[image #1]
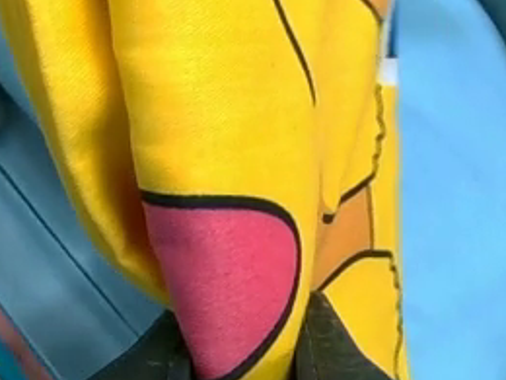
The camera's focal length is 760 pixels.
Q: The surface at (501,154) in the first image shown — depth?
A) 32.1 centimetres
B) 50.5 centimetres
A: A
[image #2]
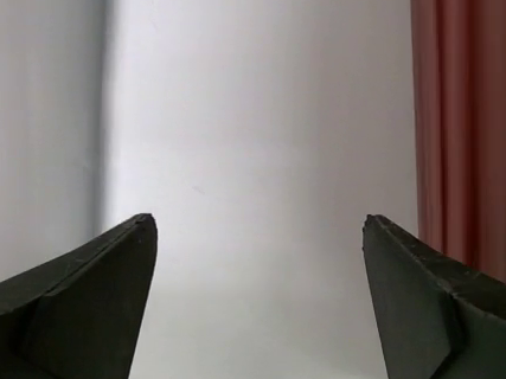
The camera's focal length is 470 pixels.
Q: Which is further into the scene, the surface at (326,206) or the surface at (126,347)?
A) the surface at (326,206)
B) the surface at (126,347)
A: A
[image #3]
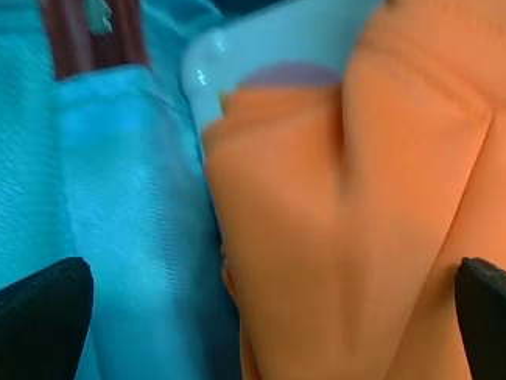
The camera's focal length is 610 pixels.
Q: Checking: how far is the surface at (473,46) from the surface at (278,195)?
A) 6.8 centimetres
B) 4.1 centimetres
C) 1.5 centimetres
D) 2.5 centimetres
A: A
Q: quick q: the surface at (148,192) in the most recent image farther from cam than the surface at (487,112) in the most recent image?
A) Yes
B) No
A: A
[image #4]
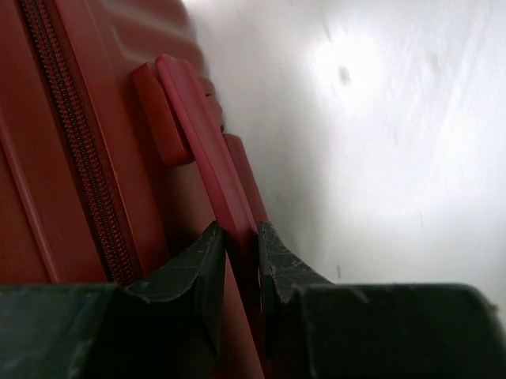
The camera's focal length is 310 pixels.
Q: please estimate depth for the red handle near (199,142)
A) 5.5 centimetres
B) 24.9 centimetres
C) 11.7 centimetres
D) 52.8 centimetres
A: C
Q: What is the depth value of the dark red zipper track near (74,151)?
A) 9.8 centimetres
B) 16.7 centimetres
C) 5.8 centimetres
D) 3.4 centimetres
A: A
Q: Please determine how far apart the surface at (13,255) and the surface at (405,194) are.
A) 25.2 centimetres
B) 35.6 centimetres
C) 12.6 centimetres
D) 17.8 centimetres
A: D
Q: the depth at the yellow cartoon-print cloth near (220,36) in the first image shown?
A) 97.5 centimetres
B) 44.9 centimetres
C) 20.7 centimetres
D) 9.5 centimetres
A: D
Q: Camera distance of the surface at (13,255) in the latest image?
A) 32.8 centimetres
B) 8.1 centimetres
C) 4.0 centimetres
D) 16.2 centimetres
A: B
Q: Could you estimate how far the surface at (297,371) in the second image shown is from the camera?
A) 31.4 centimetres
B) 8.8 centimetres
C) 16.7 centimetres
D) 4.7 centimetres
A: A
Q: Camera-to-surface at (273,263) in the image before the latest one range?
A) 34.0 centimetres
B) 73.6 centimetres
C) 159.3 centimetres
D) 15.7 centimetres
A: D
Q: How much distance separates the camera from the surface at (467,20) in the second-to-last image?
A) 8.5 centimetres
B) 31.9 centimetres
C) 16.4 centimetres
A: C
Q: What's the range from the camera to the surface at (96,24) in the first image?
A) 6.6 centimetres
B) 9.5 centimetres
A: B
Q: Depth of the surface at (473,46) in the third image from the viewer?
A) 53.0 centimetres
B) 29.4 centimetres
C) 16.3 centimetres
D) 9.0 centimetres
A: C
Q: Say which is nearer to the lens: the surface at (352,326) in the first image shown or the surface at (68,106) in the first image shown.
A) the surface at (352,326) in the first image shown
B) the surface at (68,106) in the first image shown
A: B
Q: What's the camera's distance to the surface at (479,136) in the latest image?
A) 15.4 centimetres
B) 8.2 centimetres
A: A
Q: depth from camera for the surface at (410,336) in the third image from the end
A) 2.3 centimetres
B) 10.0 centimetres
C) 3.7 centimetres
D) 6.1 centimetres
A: B
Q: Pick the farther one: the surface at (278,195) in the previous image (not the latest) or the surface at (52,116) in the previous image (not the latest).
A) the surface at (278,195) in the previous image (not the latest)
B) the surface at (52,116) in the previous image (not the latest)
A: B
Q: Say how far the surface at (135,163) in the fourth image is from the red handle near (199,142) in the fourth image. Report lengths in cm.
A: 2.4 centimetres.
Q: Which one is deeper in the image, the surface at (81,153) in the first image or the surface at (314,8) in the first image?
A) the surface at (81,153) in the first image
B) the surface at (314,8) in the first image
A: B
